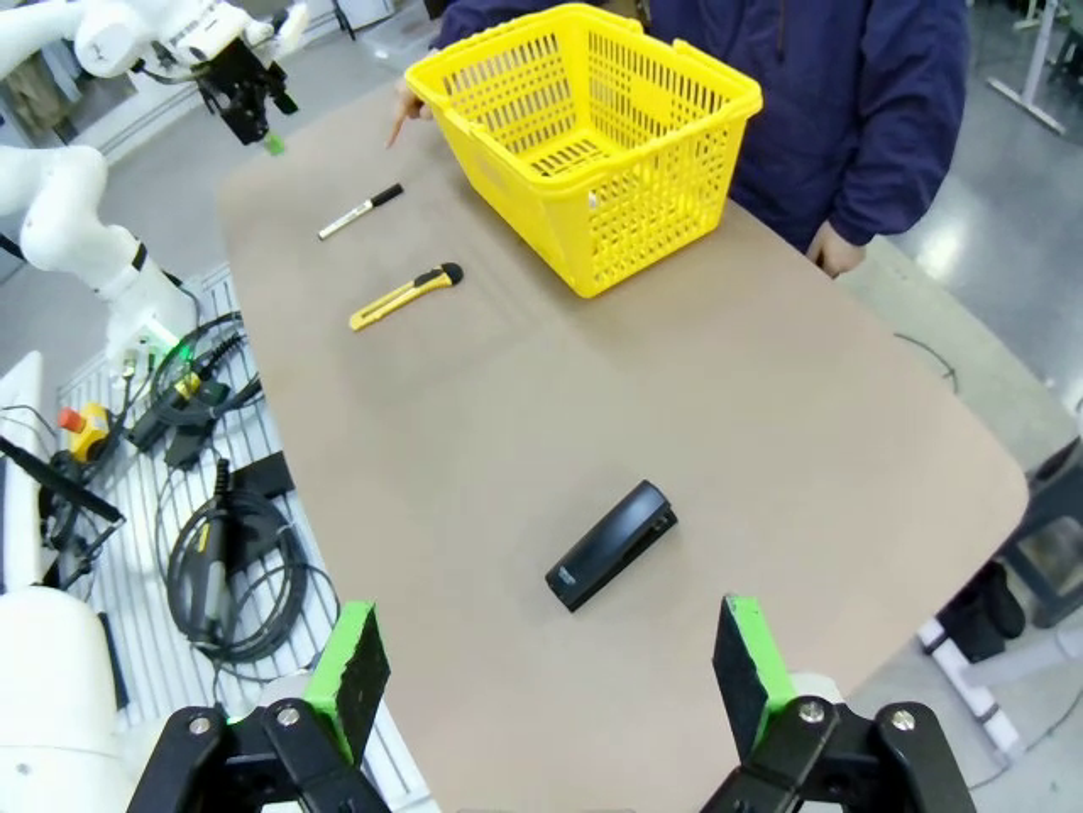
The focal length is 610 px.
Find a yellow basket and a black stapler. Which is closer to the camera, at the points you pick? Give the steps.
Yellow basket: at (596, 131), depth ~ 78.5 cm
Black stapler: at (640, 517), depth ~ 46.0 cm
Depths: 46.0 < 78.5
Closer to the camera: black stapler
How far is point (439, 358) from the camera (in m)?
0.65
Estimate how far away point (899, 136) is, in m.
0.58
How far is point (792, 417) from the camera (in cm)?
53.6
